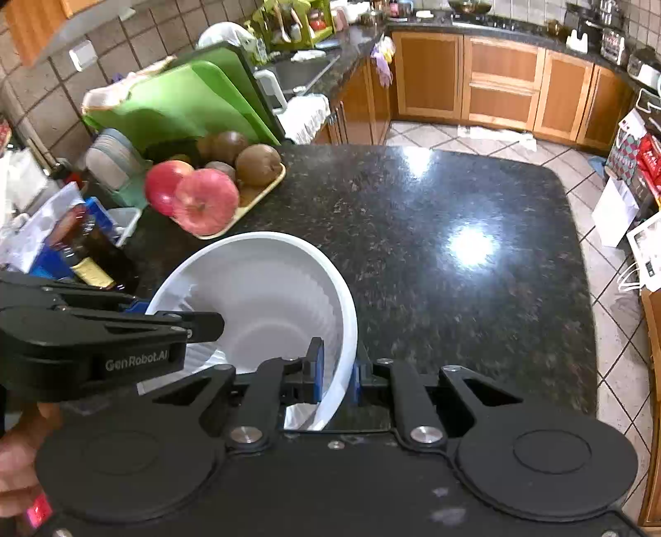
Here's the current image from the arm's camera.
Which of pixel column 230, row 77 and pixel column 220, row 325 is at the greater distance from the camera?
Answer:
pixel column 230, row 77
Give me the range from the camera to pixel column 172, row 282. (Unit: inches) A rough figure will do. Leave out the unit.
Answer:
6
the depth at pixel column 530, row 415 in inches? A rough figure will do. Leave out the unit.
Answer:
2
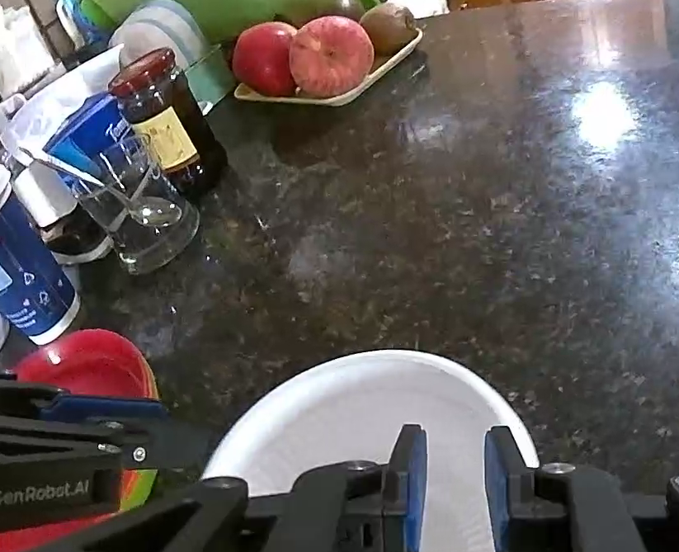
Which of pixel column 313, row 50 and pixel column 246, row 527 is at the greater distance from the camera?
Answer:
pixel column 313, row 50
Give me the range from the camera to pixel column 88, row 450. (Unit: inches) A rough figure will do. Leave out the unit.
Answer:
6
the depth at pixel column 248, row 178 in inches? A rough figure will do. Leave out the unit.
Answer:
21
